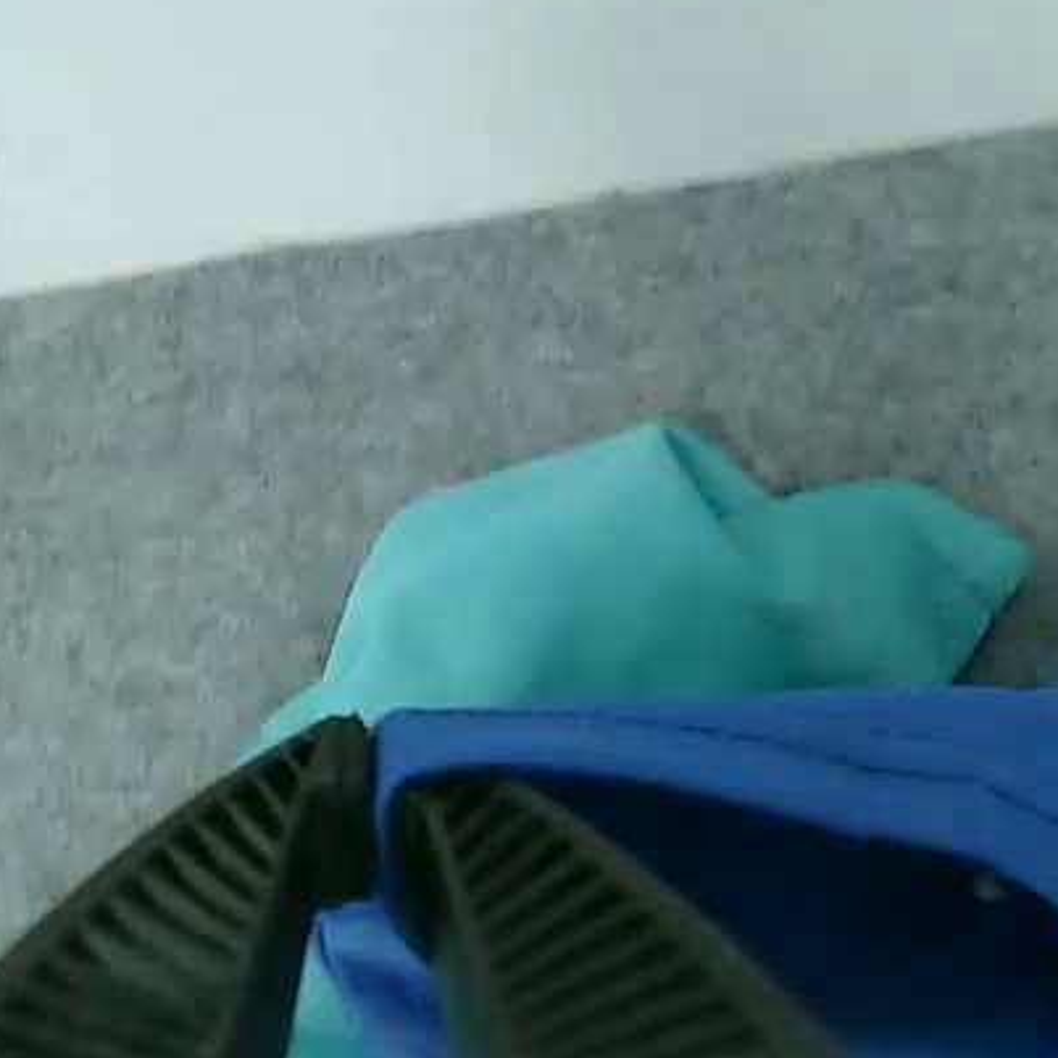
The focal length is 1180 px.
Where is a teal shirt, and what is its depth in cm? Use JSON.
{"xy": [656, 582], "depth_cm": 25.2}
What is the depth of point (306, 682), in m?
0.316
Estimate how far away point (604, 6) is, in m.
0.298
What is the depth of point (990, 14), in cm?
31.1
